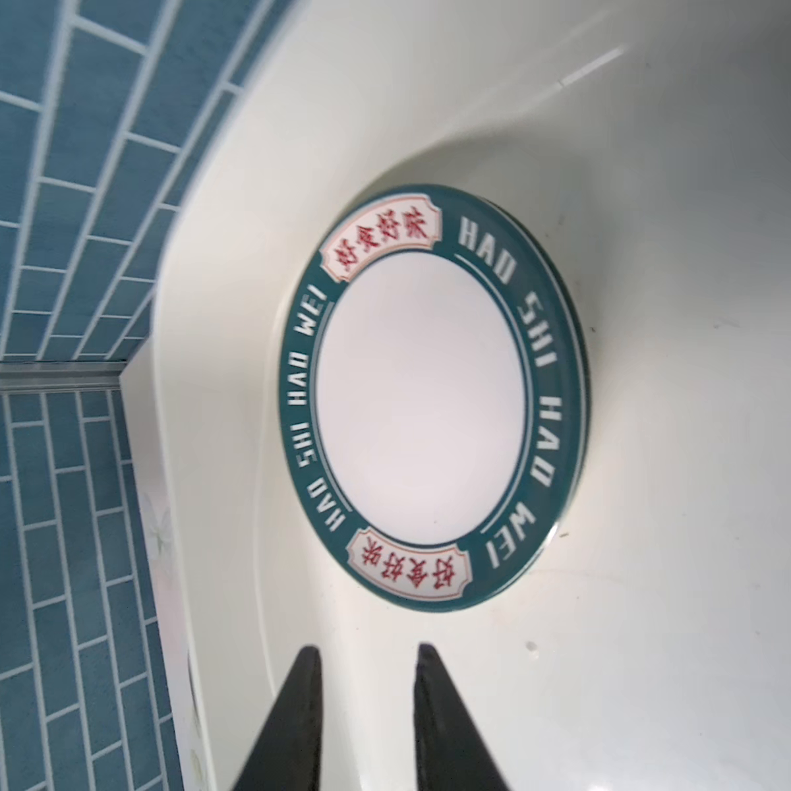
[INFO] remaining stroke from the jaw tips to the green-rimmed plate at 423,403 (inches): 5.1
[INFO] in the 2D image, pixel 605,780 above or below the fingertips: below
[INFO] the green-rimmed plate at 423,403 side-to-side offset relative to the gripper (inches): right: 1.3
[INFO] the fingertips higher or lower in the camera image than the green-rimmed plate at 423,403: lower
